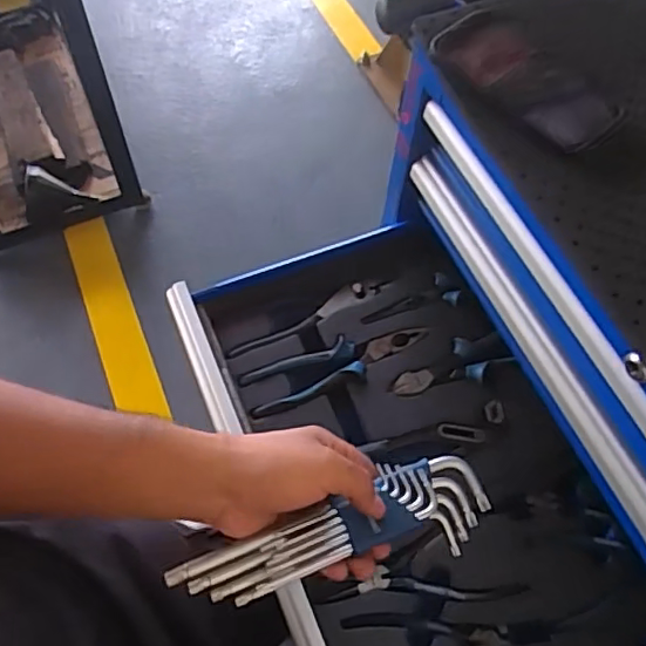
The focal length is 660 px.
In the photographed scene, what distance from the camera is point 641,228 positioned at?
469 mm

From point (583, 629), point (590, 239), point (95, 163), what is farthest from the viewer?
point (95, 163)

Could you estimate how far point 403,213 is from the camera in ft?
2.44

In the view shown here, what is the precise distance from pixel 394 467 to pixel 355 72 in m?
1.79

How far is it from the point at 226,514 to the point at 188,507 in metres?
0.03

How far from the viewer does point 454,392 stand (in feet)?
2.18

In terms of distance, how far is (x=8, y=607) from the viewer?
0.32 meters

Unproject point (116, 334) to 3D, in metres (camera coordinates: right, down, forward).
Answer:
(-0.522, 0.029, 1.639)

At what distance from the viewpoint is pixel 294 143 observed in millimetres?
1809

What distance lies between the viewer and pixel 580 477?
2.073ft

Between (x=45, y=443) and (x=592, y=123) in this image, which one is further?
(x=592, y=123)

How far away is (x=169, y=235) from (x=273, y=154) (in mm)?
373

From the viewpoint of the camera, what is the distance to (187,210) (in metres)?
1.69

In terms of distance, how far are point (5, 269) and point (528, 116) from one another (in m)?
1.44

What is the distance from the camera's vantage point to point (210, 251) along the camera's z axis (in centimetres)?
165.3

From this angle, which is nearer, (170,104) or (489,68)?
(489,68)

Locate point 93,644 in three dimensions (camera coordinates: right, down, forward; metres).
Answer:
(-0.122, 0.170, 0.345)

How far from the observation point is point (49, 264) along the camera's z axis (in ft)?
5.22

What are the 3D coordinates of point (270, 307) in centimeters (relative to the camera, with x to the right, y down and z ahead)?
(-5.8, -1.7, 70.9)

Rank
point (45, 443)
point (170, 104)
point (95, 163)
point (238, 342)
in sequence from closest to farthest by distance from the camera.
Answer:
point (45, 443) → point (238, 342) → point (95, 163) → point (170, 104)

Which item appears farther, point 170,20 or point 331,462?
point 170,20

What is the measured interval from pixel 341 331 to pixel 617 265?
0.30m

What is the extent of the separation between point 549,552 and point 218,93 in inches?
67.15
